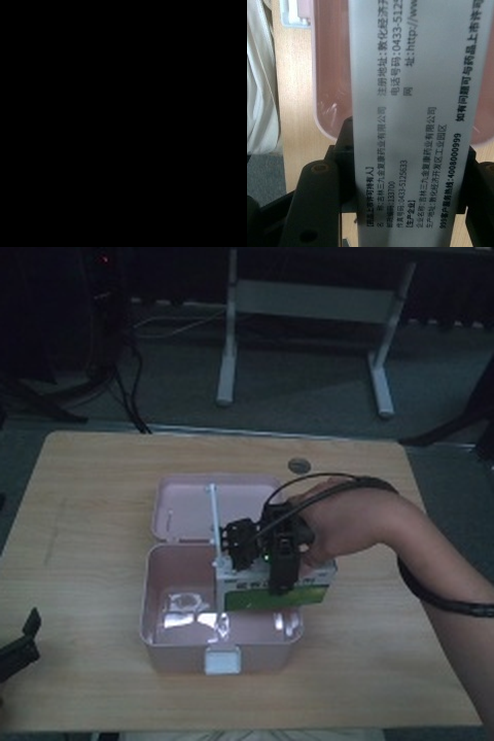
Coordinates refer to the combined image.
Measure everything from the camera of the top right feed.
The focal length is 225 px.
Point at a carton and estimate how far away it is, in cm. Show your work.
Pixel: (412, 103)
Edge pixels: (354, 123), (472, 123)
Apparent size = 472 - 354 = 118 px
True size ≈ 3.4 cm
Depth = focal length × true size / apparent size = 225 × 3.4 / 118 = 6.5 cm
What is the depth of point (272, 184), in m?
1.115
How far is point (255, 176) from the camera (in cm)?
109.0
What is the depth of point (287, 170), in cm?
34.8
